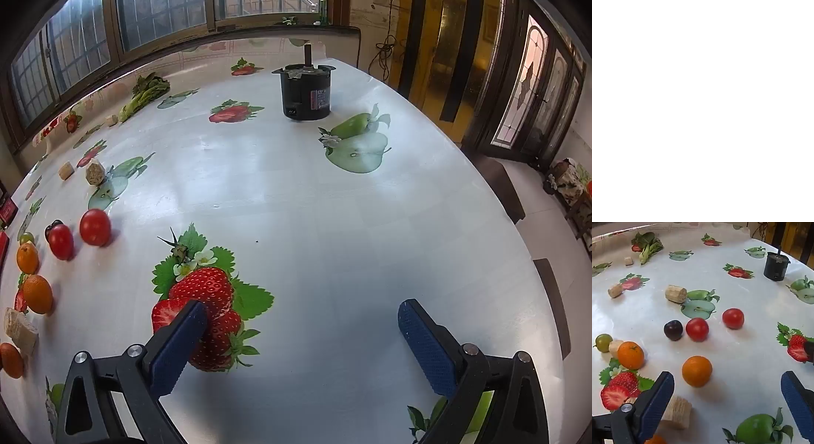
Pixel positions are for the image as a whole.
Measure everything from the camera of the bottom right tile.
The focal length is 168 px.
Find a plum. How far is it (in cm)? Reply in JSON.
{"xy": [673, 330], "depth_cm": 22.1}
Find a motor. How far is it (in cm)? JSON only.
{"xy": [776, 266], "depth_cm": 34.4}
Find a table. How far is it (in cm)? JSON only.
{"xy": [749, 319], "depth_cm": 26.7}
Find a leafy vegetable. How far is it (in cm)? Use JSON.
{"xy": [648, 246], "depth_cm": 41.8}
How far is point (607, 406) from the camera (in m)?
0.152
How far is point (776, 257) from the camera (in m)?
0.343
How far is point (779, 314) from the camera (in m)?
0.280
